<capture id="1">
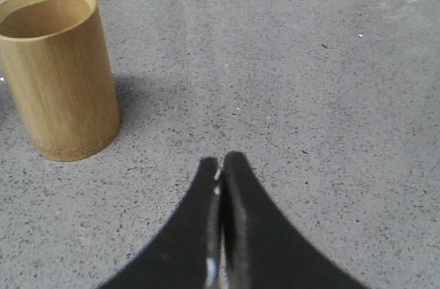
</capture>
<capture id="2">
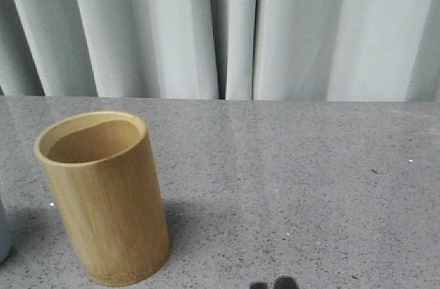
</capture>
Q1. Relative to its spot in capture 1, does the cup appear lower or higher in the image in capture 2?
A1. lower

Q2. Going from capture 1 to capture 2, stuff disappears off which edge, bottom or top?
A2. bottom

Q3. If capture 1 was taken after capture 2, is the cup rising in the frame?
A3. yes

